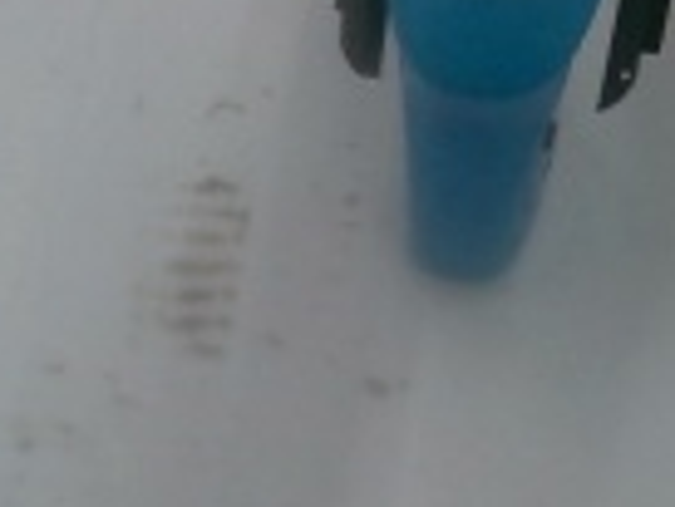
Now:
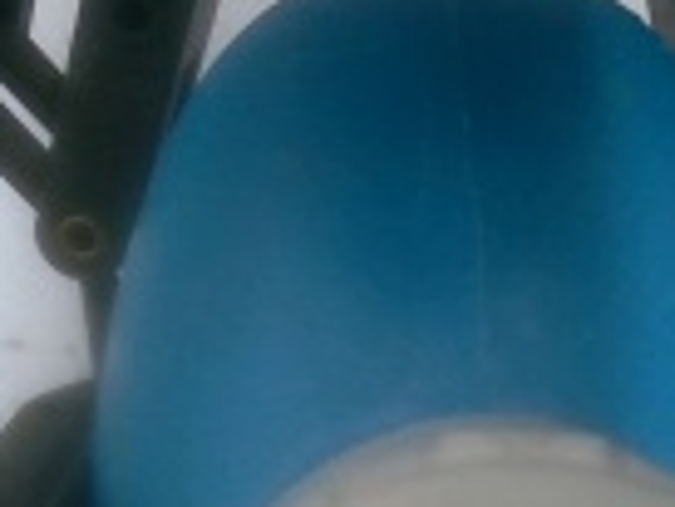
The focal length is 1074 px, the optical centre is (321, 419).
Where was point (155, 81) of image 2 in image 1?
moved
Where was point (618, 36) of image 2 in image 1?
moved
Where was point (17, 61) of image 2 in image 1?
moved
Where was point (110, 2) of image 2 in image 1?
moved
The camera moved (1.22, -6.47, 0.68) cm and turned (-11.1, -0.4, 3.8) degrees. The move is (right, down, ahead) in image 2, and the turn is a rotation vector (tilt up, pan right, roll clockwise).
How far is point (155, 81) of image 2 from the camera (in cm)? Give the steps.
In image 1: it moved, so can't triangulate
Estimated depth ≈ 10.2 cm
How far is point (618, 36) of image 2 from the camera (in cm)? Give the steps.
In image 1: it moved, so can't triangulate
Estimated depth ≈ 7.2 cm
